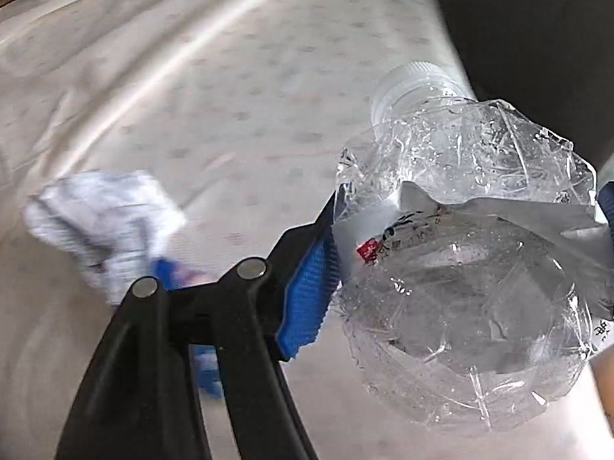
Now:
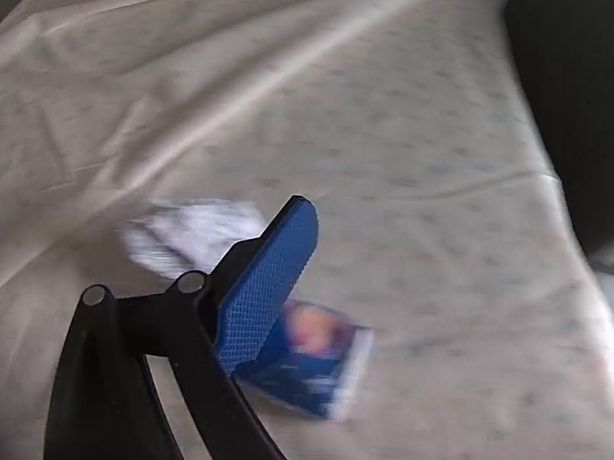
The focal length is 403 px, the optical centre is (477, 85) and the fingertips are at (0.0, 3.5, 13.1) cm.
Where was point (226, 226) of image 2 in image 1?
[112, 193]
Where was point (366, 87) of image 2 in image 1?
[278, 46]
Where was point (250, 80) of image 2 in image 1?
[165, 55]
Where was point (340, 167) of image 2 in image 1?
[248, 129]
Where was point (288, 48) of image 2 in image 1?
[202, 19]
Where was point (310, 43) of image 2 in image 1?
[224, 10]
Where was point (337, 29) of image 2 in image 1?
out of view
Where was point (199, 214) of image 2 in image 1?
[87, 182]
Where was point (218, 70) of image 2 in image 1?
[136, 50]
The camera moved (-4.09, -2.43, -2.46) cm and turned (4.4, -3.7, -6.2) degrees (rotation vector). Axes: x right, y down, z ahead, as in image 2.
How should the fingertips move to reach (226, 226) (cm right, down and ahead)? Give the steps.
In image 1: (112, 193)
Lens distortion: too large to triangulate
Depth ≈ 14.3 cm
Right of the camera ≈ -11.0 cm
Down from the camera ≈ 6.2 cm
Offset = (right, down, depth) − fingertips = (-11.0, 6.2, 14.3) − (0.0, 3.5, 13.1) = (-11.0, 2.7, 1.2) cm
Is that point where the fingertips would close? no
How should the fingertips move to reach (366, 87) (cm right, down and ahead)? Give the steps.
In image 1: (278, 46)
Lens distortion: too large to triangulate
Depth ≈ 31.4 cm
Right of the camera ≈ -8.8 cm
Down from the camera ≈ 0.1 cm
Offset = (right, down, depth) − fingertips = (-8.8, 0.1, 31.4) − (0.0, 3.5, 13.1) = (-8.8, -3.4, 18.3) cm
Is that point where the fingertips would close? no
